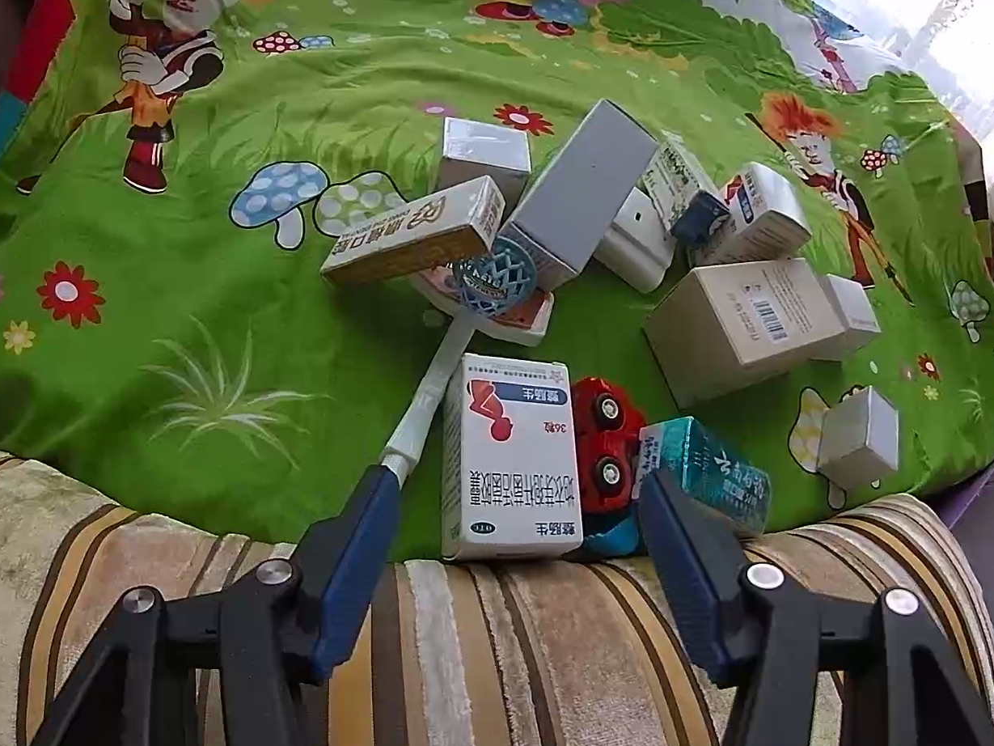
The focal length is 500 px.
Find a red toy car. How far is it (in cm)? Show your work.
Location: (606, 442)
Edges: (606, 380), (617, 516)
Apparent span = sqrt((617 - 606)^2 + (516 - 380)^2) = 136 px
Actual span: about 5.2 cm
Distance = focal length * actual span / apparent span = 500 * 5.2 / 136 = 19.1 cm
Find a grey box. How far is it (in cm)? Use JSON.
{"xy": [591, 189], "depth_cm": 20.4}
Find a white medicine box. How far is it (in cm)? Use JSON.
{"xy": [514, 457], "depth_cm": 15.9}
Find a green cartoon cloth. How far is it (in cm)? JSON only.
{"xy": [218, 303], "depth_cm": 18.0}
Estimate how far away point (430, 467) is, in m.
0.186
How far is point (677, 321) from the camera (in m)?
0.227
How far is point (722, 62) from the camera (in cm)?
44.1
